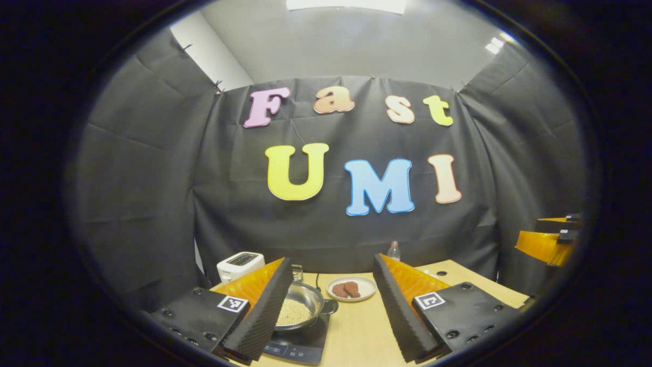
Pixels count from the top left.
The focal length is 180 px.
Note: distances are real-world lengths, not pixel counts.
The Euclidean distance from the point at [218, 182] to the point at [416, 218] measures 1150 millimeters.
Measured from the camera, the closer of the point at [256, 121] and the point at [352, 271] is the point at [352, 271].
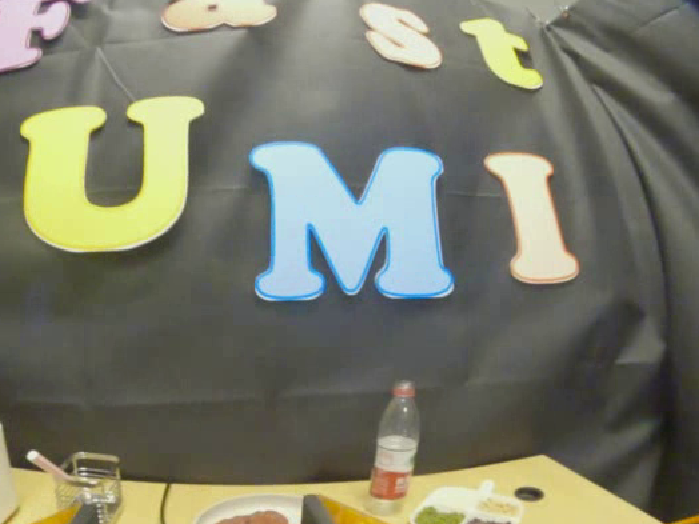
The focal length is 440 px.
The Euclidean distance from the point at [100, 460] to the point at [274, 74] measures 876 millimeters.
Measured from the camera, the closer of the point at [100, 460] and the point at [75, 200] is the point at [100, 460].
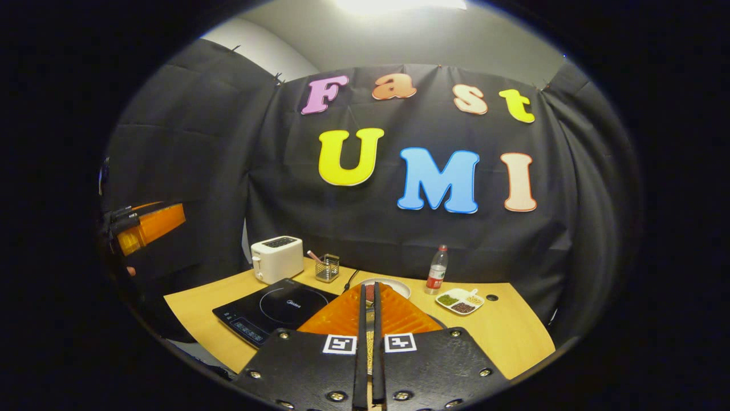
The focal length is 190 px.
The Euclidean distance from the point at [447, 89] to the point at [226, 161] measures 1395 millimeters.
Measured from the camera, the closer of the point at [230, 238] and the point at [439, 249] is the point at [439, 249].
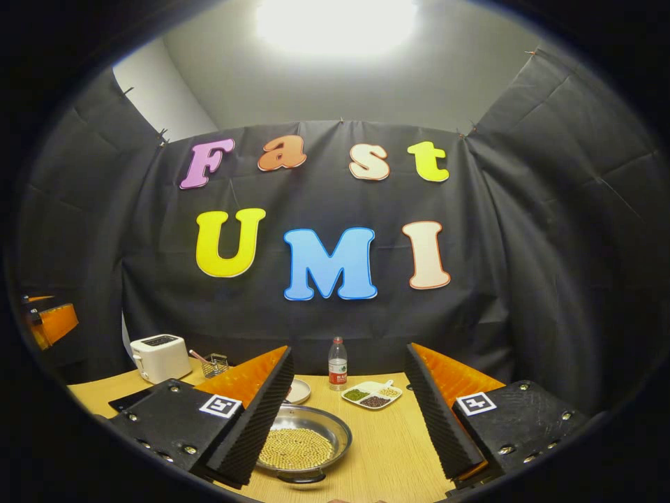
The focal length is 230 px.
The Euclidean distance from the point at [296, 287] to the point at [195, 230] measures 560 millimeters.
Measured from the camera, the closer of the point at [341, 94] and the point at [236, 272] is the point at [236, 272].
